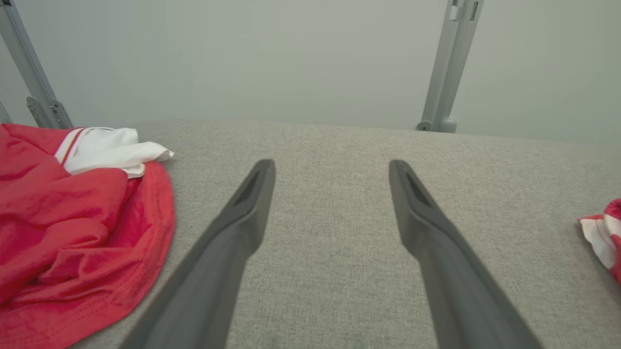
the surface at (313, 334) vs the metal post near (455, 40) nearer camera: the surface at (313, 334)
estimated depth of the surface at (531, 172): 29.6 centimeters
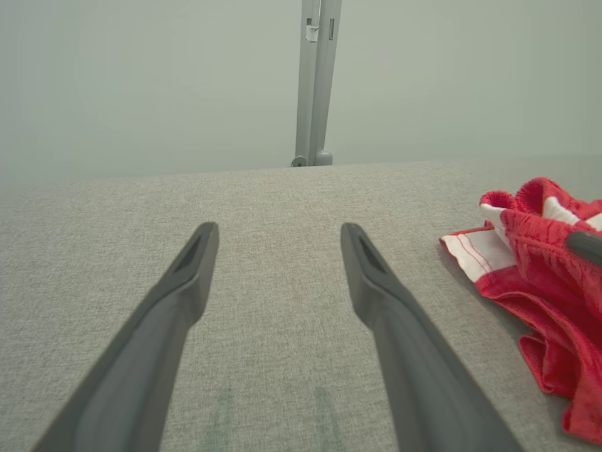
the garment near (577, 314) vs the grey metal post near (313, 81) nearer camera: the garment
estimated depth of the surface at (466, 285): 22.5 centimeters
